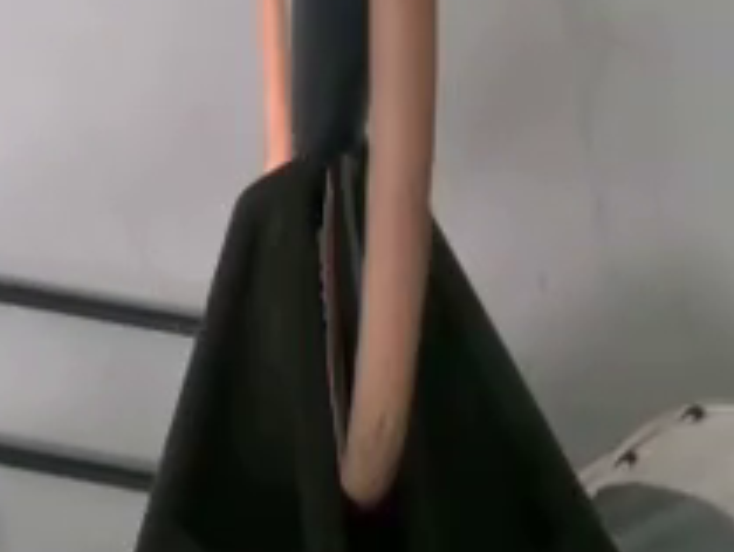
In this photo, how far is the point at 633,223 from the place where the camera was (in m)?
1.093

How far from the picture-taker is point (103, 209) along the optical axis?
41.25 inches

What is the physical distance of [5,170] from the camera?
1046mm

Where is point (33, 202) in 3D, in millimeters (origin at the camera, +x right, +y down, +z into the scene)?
(-317, -70, 1043)

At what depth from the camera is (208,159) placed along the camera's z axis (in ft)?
3.499

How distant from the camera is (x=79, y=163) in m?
1.054

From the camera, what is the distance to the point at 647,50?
112.7cm

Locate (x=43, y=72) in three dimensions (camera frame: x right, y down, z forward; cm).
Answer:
(-31.6, -19.9, 106.7)

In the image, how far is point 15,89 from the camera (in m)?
1.062

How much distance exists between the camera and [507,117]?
1.102 meters

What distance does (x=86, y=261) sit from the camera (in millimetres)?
1037
